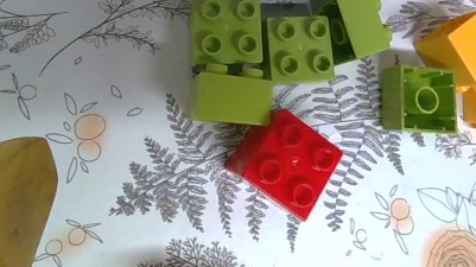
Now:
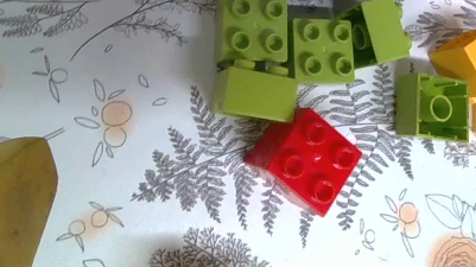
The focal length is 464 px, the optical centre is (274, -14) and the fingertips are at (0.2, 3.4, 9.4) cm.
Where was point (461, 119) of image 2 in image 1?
[448, 109]
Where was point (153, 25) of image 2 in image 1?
[124, 34]
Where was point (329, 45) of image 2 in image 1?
[306, 43]
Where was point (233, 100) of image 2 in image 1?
[205, 106]
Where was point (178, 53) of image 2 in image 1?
[151, 61]
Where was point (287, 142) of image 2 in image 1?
[263, 146]
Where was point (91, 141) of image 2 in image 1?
[65, 157]
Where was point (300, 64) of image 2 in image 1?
[276, 64]
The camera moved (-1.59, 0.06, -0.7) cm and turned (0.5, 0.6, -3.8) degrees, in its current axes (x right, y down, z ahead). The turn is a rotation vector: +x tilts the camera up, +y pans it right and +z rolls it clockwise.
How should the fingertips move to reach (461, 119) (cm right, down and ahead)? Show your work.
In image 1: (448, 109)
Lens distortion: small
Without the rotation = (448, 109) rotated by (-0.5, -0.6, 3.8) degrees = (434, 124)
Parallax in x = 434 − 461 = -27 px
Pixels from centre = 434 − 274 = 160 px
Depth = (focal length × move right − pixels from centre × move ahead) / parallax = (464 × (-1.59) − 160 × (-0.7)) / (-27) = (-737.76 − (-112)) / (-27) = -625.76 / (-27) = 23.2 cm
Right of the camera = (x − centre x) × depth / focal length = (461 − 274) × 23.2 / 464 = 9.3 cm
Down from the camera = (y − centre y) × depth / focal length = (119 − (-14)) × 23.2 / 464 = 6.6 cm
Offset = (right, down, depth) − fingertips = (9.3, 6.6, 23.2) − (0.2, 3.4, 9.4) = (9.1, 3.2, 13.8) cm
Between the fingers? no
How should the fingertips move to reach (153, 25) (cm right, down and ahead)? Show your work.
In image 1: (124, 34)
Lens distortion: small
Without the rotation = (124, 34) rotated by (-0.5, -0.6, 3.8) degrees = (115, 28)
Parallax in x = 115 − 153 = -38 px
Pixels from centre = 115 − 274 = -159 px
Depth = (focal length × move right − pixels from centre × move ahead) / parallax = (464 × (-1.59) − (-159) × (-0.7)) / (-38) = (-737.76 − 111.3) / (-38) = -849.06 / (-38) = 22.3 cm
Right of the camera = (x − centre x) × depth / focal length = (153 − 274) × 22.3 / 464 = -5.8 cm
Down from the camera = (y − centre y) × depth / focal length = (25 − (-14)) × 22.3 / 464 = 1.9 cm
Offset = (right, down, depth) − fingertips = (-5.8, 1.9, 22.3) − (0.2, 3.4, 9.4) = (-6.0, -1.5, 12.9) cm
Between the fingers? no
